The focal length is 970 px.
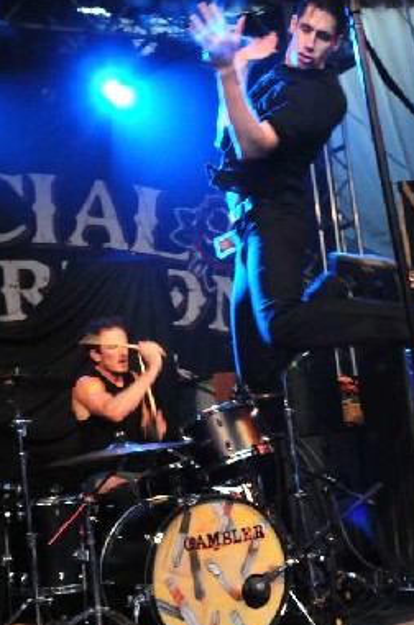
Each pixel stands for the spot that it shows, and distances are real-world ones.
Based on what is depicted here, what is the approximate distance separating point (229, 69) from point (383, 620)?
2695 mm

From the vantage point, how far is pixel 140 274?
7.37m

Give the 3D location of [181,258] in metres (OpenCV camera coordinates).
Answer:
(-0.21, -0.44, 7.91)

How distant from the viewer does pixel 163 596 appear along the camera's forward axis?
13.2 ft

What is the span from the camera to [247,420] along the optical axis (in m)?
4.47

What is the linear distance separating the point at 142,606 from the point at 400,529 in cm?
159

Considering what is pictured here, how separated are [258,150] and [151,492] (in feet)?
6.94

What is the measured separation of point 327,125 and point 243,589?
2.03 metres

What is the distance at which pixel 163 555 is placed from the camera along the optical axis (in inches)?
159

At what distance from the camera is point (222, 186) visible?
3415mm

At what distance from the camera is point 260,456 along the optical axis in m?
4.61

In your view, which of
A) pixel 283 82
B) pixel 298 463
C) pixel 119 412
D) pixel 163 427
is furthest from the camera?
pixel 163 427

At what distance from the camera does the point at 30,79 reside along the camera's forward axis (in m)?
7.45

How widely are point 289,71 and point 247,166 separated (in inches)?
16.3

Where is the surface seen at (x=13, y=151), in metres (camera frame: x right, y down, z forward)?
(-1.46, -1.22, 7.35)

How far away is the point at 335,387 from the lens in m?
6.48

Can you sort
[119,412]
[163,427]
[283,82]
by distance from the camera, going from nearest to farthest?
[283,82] → [119,412] → [163,427]

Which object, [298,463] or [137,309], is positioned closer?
[298,463]

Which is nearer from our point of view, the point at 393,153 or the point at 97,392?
the point at 97,392

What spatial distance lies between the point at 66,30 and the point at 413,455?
4.06 meters

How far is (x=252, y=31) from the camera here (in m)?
4.11

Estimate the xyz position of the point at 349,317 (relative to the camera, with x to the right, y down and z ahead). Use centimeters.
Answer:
(48, 2, 328)

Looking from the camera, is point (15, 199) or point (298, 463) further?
point (15, 199)
